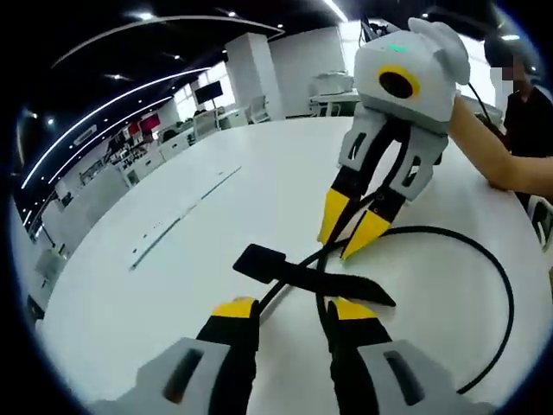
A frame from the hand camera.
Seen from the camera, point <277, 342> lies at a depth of 106 millimetres.
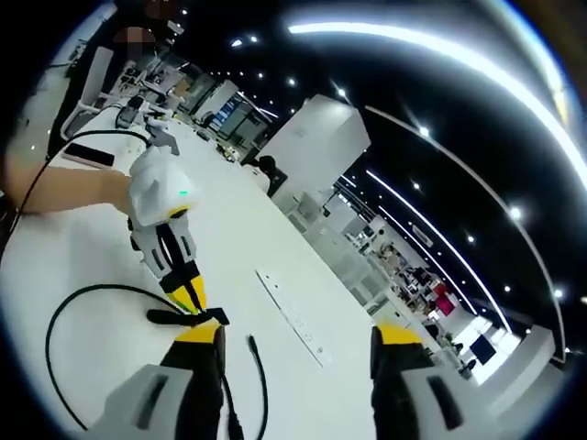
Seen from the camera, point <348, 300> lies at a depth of 835 millimetres.
